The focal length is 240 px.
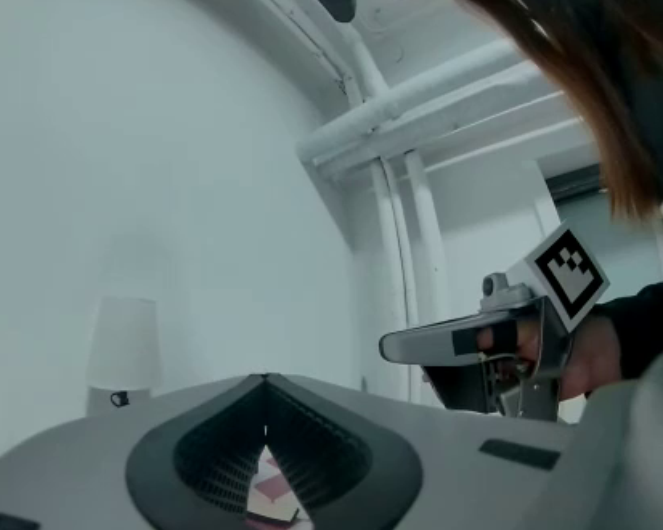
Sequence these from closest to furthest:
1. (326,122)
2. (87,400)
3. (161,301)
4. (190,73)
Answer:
(87,400)
(161,301)
(190,73)
(326,122)

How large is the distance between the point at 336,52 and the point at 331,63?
81 mm

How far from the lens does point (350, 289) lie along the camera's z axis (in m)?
1.45

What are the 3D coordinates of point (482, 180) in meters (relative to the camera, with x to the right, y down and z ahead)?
(0.822, -0.435, 1.232)

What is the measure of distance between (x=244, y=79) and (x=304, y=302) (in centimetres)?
115.1

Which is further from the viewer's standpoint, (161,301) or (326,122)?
(326,122)

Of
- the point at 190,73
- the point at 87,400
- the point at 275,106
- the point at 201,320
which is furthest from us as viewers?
the point at 275,106

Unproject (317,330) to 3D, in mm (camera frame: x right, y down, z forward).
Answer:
(-60, 298, 1099)

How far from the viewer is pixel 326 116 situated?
166.5 centimetres

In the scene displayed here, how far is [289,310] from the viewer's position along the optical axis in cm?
96.0

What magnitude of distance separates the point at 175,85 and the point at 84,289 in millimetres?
792

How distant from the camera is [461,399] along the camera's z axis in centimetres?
19.1

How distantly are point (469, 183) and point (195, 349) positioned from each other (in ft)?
4.85

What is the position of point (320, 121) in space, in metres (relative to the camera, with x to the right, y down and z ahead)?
(-0.039, -1.027, 1.603)

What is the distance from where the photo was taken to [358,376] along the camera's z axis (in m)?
1.38

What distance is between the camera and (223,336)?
26.61 inches

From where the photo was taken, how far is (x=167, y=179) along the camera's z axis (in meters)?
0.59

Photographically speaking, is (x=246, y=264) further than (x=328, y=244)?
No

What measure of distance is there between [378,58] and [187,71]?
4.620 feet

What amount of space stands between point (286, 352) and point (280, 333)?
0.08m

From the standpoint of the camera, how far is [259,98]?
1.06 m

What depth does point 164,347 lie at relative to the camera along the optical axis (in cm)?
50.9

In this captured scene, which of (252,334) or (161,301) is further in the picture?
(252,334)
